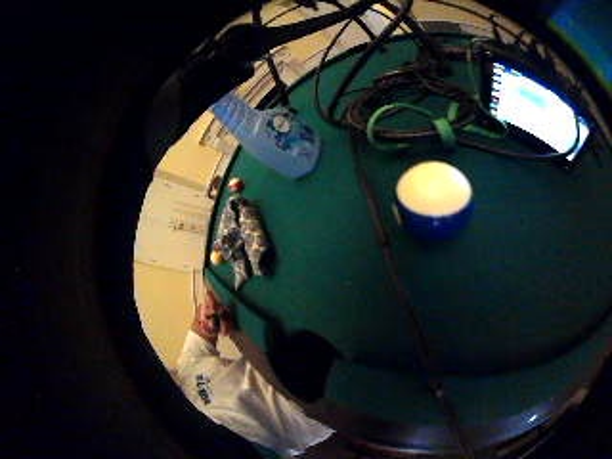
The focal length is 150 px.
### Checking: how far is pixel column 446, row 142 from my camera right now?
A. 5 cm
B. 10 cm
C. 20 cm
B.

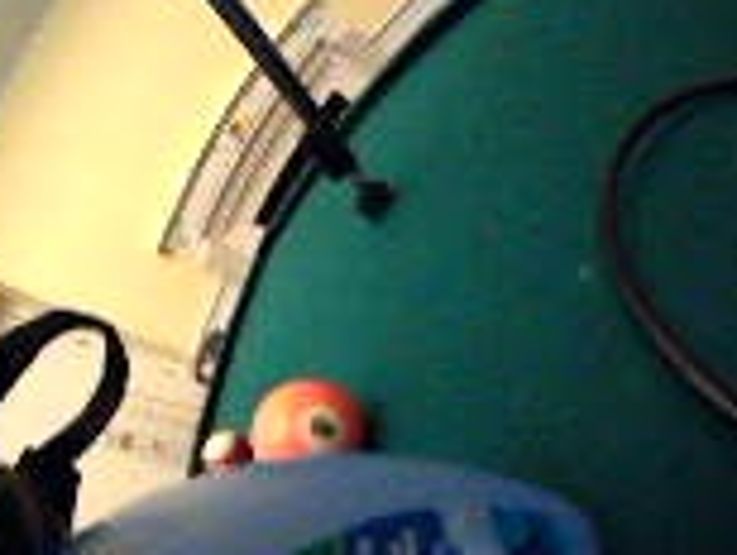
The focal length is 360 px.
### Checking: how far is pixel column 701, row 423 from my camera right now?
A. 3 cm
B. 9 cm
C. 4 cm
D. 6 cm
D.

